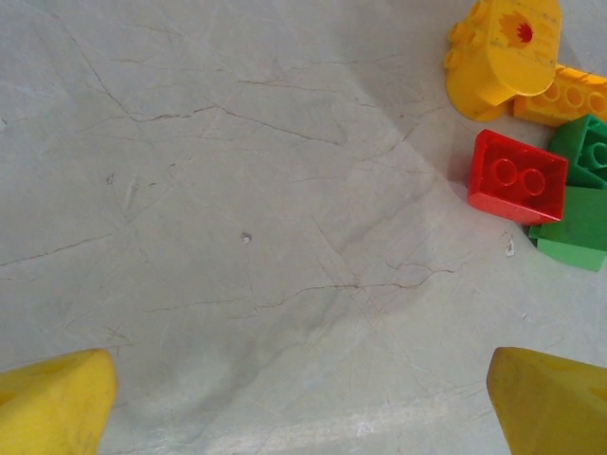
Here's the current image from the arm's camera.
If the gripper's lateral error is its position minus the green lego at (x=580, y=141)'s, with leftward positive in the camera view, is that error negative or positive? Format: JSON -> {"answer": "positive"}
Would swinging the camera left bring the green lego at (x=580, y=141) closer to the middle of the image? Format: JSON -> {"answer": "no"}
